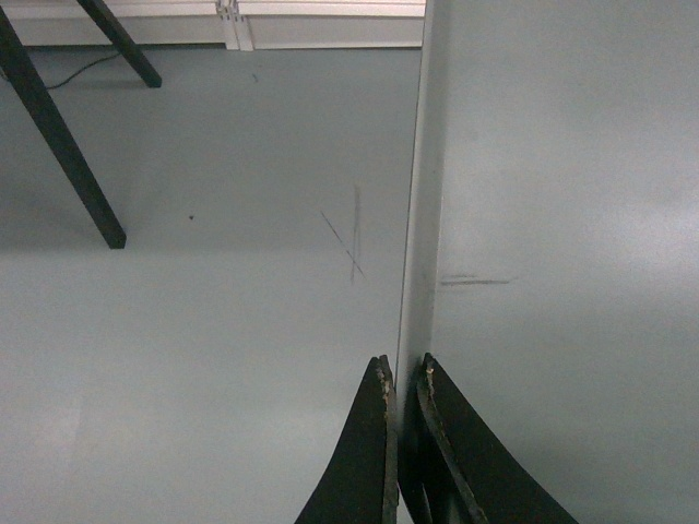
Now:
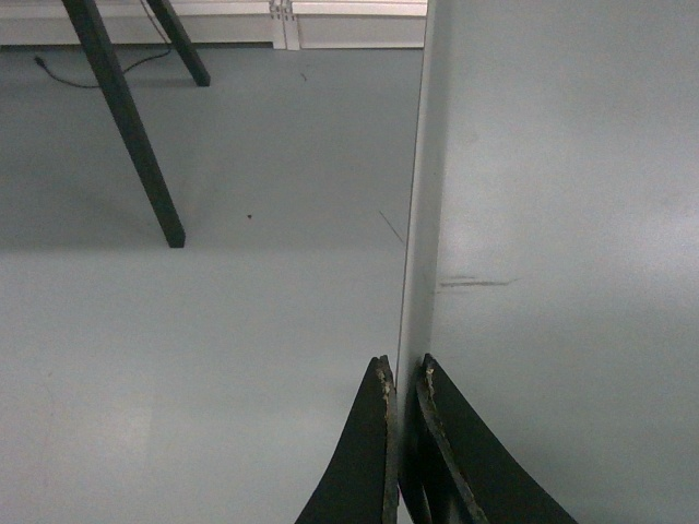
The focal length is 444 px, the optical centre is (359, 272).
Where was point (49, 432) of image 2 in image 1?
out of view
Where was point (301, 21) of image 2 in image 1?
[252, 22]
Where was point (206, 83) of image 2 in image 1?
[157, 84]
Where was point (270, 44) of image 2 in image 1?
[222, 45]
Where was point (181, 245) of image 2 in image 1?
[122, 246]
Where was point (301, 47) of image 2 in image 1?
[255, 48]
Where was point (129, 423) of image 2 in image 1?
[57, 423]
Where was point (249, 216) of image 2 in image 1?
[191, 217]
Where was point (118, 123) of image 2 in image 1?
[40, 126]
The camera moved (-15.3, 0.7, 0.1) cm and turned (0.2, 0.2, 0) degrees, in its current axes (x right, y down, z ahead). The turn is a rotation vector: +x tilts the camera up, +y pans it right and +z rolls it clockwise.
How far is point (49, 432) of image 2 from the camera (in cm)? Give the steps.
In image 1: out of view, so can't triangulate
Depth ≈ 88.6 cm
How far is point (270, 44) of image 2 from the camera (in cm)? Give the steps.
In image 1: (222, 45)
Lens distortion: small
Corrected for the turn = (222, 45) rotated by (-0.2, -0.2, 0) degrees = (221, 47)
Parallax in x = 221 - 270 = -49 px
Pixels from centre = 221 - 359 = -138 px
Depth = (focal length × move right - pixels from centre × move ahead) / parallax = (444 × (-15.3) - (-138) × 0.1) / (-49) = (-6793.2 - (-13.8)) / (-49) = -6779.4 / (-49) = 138.4 cm
